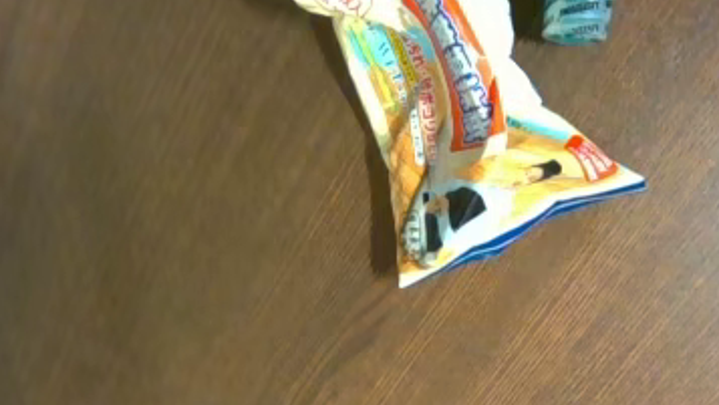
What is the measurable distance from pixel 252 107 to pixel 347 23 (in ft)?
0.28

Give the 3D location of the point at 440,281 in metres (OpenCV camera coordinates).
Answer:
(0.047, 0.047, 0.387)

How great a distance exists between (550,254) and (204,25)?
251 millimetres

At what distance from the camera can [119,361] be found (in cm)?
44.3

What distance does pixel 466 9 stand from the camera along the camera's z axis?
31.0 cm

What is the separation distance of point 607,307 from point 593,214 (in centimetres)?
5.2

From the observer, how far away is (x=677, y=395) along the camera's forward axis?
35.9 centimetres

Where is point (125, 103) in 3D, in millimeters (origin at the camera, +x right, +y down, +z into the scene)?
(-154, -64, 430)

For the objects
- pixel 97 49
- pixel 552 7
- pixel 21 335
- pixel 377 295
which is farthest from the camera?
pixel 21 335

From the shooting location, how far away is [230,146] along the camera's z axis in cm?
41.4

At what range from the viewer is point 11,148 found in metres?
0.45

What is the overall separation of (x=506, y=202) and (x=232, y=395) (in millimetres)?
236

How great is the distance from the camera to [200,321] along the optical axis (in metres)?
0.43

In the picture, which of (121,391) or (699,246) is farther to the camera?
(121,391)

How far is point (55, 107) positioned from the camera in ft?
1.46

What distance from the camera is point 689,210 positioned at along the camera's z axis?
354mm

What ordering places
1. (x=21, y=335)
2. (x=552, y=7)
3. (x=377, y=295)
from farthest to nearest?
(x=21, y=335) > (x=377, y=295) > (x=552, y=7)

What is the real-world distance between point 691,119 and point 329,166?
0.651 ft

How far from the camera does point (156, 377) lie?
0.44m

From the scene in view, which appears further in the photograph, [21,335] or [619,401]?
[21,335]

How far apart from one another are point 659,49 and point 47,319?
42.7 cm

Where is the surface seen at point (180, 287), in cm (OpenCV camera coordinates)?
(-12.0, 5.7, 42.8)
